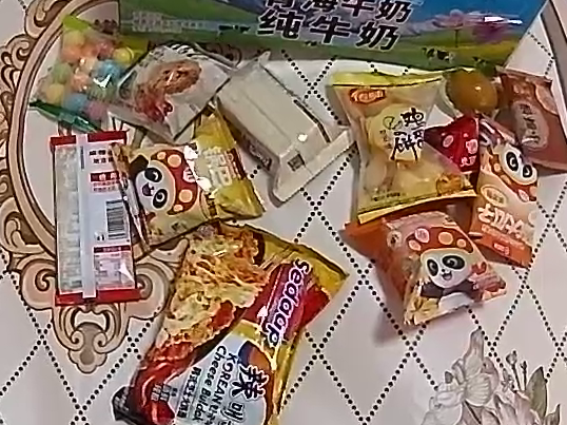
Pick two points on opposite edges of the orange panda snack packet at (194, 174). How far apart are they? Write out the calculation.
Real size ≈ 8.4 cm
Endpoints: (131, 194), (240, 161)
Size in the image = sqrt((240 - 131)^2 + (194 - 161)^2) = 114 px
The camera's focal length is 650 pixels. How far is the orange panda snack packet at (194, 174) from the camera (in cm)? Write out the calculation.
Depth = focal length * real size / size in the image = 650 * 8.4 / 114 = 47.9 cm
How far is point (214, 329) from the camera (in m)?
0.431
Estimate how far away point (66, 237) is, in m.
0.473
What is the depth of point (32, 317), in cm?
46.1
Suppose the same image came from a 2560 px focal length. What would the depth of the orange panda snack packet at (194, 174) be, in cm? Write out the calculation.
Depth = focal length * real size / size in the image = 2560 * 8.4 / 114 = 188.6 cm
